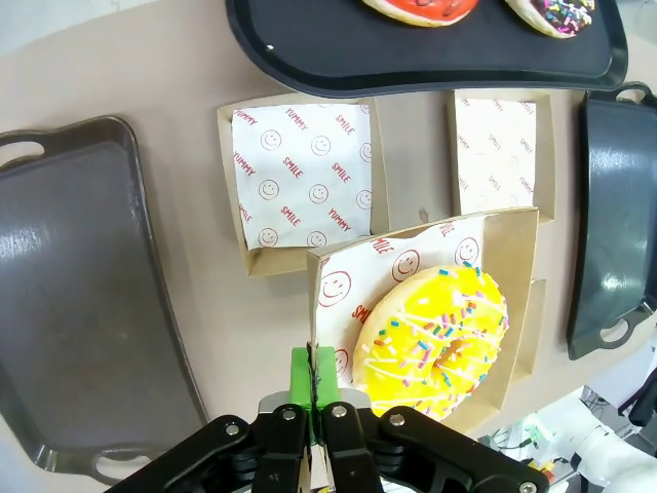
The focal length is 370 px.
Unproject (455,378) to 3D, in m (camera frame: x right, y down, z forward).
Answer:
(0.069, 0.065, 0.177)

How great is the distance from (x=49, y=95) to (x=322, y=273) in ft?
1.050

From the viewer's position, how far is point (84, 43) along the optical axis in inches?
10.01

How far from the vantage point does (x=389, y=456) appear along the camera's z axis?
0.298 feet

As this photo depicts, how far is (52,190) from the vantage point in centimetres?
28.2

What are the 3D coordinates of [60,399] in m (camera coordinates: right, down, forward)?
(-0.304, 0.169, 0.334)

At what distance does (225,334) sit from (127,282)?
109 millimetres

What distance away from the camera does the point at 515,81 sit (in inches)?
8.21

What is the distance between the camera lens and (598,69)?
225 millimetres

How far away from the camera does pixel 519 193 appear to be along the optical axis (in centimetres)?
37.9

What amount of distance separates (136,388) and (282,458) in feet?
1.129

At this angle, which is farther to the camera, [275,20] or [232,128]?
[232,128]

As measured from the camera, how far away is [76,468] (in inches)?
13.81

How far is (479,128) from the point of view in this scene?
13.74 inches

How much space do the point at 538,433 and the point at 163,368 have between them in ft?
2.574

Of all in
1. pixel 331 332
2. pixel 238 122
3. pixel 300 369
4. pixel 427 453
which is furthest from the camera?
pixel 238 122

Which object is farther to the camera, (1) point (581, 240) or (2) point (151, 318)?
(1) point (581, 240)

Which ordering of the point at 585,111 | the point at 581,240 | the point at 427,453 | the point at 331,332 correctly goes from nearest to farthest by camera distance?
the point at 427,453
the point at 331,332
the point at 585,111
the point at 581,240

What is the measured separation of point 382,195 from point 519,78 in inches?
6.28

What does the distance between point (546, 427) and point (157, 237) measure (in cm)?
83.4

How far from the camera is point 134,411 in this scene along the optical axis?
357 mm

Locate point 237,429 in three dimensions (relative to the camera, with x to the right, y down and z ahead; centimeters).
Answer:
(-2.3, 4.7, 9.1)

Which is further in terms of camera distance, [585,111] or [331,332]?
[585,111]
